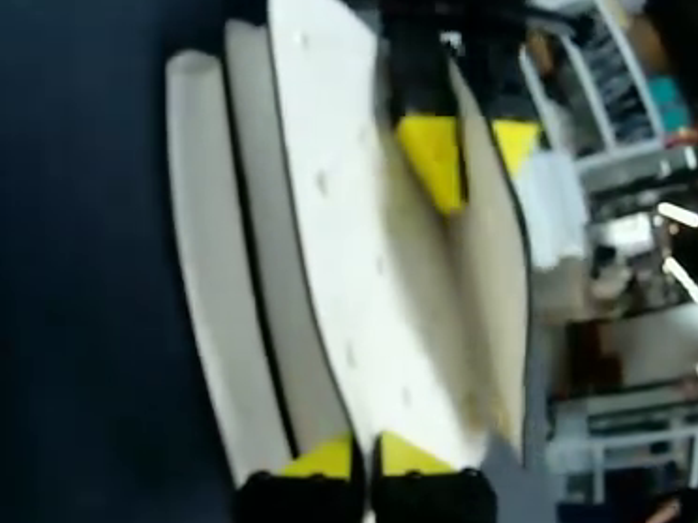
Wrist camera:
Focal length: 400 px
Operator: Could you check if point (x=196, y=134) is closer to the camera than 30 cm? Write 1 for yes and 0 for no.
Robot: 1
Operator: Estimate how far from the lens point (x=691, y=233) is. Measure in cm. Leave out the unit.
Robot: 295.2
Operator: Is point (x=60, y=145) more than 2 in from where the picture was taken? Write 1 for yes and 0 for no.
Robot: 1
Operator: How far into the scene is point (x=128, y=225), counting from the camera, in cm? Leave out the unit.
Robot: 11.5
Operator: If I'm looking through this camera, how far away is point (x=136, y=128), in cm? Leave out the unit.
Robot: 12.3
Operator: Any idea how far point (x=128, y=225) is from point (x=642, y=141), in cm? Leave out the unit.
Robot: 284.9
